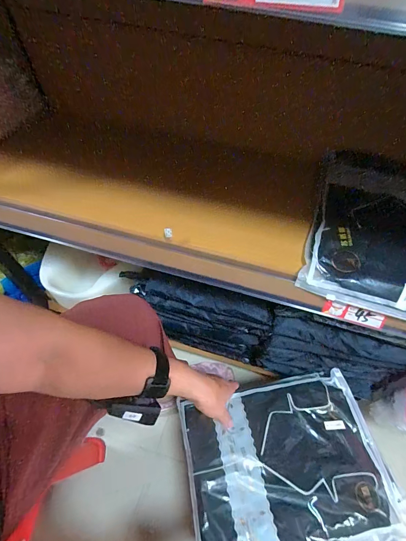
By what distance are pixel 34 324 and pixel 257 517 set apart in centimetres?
42.1

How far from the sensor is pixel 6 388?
320 mm

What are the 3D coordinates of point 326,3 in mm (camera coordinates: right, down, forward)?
(75, -161, 172)

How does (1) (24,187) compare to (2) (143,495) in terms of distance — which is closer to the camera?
(1) (24,187)

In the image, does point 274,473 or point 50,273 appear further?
point 50,273

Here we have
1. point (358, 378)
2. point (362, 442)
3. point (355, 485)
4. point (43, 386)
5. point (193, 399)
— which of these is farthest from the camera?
point (358, 378)

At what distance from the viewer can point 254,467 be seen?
1.591ft

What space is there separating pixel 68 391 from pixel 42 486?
0.488ft

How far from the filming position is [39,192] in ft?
1.994

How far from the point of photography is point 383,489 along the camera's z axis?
48.5 cm

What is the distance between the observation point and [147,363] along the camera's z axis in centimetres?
39.2

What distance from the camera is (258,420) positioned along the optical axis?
1.760 ft

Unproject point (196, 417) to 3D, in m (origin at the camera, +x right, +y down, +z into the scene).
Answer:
(-0.009, 0.259, 0.534)

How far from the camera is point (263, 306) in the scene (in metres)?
0.526

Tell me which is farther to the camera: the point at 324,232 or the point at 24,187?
the point at 24,187

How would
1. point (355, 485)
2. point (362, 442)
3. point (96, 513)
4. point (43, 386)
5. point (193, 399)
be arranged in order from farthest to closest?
point (96, 513) → point (362, 442) → point (355, 485) → point (193, 399) → point (43, 386)

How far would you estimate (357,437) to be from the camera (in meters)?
0.533

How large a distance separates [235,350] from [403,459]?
0.500 metres

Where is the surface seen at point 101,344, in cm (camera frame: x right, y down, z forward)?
(-11.6, 8.5, 35.7)

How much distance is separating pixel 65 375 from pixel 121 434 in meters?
0.532

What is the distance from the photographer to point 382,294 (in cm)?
39.9

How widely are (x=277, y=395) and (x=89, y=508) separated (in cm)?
52.6

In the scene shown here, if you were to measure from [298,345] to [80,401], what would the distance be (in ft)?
1.238
